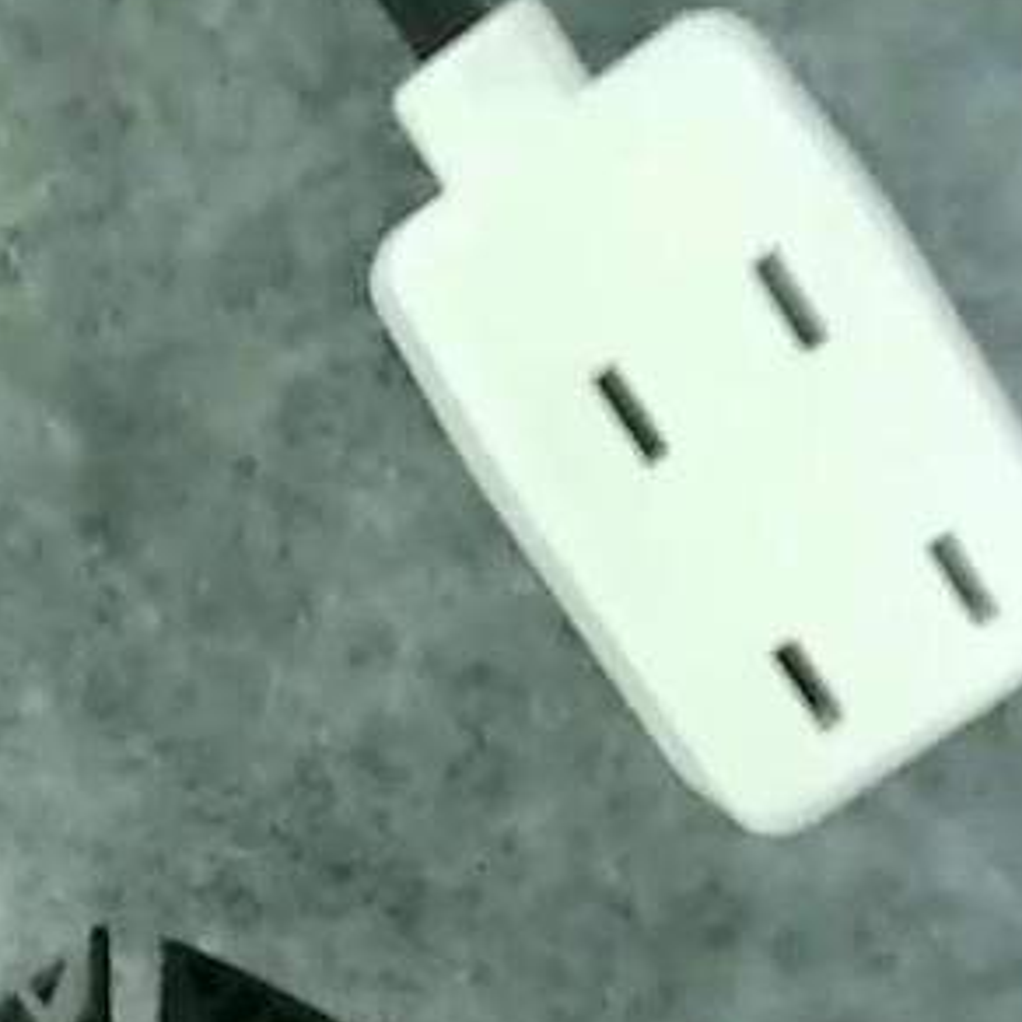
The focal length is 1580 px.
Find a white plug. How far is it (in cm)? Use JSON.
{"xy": [670, 323], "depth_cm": 10.0}
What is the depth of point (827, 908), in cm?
13.1
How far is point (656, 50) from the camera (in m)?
0.098
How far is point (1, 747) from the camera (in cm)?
12.8
